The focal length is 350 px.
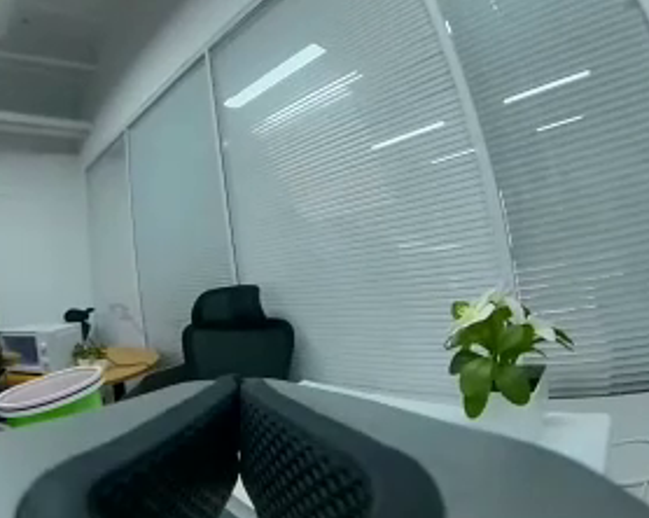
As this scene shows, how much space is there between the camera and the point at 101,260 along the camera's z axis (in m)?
2.780

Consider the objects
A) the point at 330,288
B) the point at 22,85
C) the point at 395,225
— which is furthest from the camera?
the point at 22,85

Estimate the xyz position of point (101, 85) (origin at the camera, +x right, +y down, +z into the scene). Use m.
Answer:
(-2.034, -1.608, 2.565)

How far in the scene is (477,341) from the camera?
0.310 meters

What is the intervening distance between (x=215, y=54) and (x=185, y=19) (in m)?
0.459

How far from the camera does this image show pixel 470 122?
975 millimetres

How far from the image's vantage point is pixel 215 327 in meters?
1.488

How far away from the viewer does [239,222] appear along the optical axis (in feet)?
5.292

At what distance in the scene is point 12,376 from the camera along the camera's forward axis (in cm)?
146.6

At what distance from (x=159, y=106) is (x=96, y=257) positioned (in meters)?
1.716

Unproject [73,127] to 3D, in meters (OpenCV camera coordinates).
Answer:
(-2.342, -1.216, 2.602)

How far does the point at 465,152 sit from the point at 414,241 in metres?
0.309

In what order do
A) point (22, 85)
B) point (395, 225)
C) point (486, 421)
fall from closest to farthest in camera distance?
point (486, 421) < point (395, 225) < point (22, 85)

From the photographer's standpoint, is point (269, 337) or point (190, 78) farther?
point (190, 78)

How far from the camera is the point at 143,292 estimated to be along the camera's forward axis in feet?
7.468

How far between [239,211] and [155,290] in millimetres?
1018

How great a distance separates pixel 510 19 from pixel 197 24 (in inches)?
65.02

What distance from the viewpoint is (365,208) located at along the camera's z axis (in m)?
1.223

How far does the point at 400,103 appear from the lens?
1101 millimetres

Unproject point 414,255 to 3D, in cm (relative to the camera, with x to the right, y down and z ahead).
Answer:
(28.5, -0.8, 114.2)

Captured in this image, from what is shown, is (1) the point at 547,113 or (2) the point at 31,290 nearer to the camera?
(1) the point at 547,113

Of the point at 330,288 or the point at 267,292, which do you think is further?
the point at 267,292

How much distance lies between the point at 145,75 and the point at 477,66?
7.042ft
